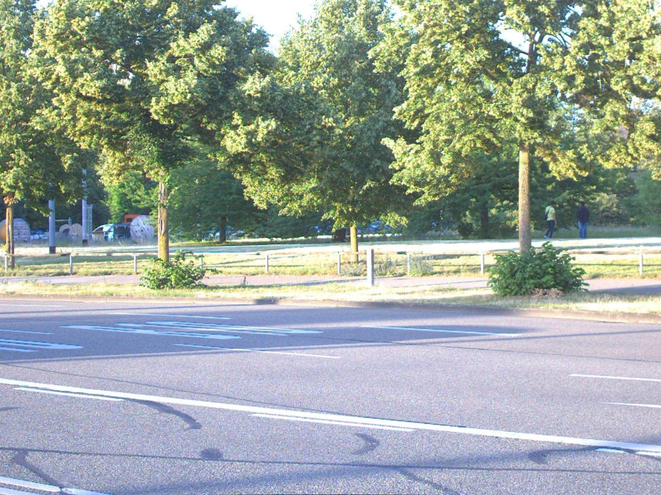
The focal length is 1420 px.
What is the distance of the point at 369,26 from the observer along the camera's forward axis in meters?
40.7

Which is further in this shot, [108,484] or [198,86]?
[198,86]

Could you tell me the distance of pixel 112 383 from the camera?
13.7 m

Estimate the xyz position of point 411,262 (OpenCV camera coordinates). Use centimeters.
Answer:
(239, 46, 4189)

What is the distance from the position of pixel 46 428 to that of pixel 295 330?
36.0ft

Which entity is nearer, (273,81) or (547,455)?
(547,455)

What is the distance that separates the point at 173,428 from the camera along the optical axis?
10.6 meters

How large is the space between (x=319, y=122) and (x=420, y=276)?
579cm

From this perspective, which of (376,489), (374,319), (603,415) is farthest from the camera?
(374,319)

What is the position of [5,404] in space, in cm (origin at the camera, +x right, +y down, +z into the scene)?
(-278, 133, 1207)

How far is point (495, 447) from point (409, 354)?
7.28 m

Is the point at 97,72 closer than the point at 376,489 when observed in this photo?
No

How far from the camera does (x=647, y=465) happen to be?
9.11 meters

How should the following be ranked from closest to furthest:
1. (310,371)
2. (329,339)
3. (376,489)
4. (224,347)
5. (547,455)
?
(376,489)
(547,455)
(310,371)
(224,347)
(329,339)

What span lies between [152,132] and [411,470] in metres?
26.6

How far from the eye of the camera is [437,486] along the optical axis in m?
8.29

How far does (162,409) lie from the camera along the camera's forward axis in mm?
11702

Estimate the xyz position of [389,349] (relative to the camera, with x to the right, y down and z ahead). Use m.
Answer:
(0.75, 1.28, 17.80)

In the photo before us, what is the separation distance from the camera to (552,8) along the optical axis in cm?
2654

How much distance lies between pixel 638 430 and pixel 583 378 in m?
3.85

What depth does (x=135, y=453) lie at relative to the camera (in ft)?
31.3

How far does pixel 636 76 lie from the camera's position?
1050 inches

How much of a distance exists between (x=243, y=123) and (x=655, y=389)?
21.0 m
